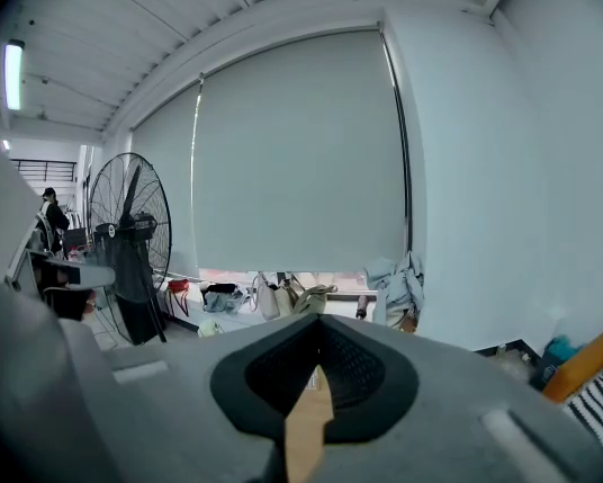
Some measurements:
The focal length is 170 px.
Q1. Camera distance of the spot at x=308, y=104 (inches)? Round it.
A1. about 39 inches

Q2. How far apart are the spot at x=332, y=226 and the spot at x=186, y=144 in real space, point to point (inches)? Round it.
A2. about 62 inches

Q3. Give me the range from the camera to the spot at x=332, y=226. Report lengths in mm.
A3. about 1101 millimetres

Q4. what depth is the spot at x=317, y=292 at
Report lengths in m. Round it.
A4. about 1.06 metres

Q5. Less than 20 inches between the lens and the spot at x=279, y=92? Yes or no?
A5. no

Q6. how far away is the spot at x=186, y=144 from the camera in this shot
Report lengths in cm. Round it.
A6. about 135 centimetres

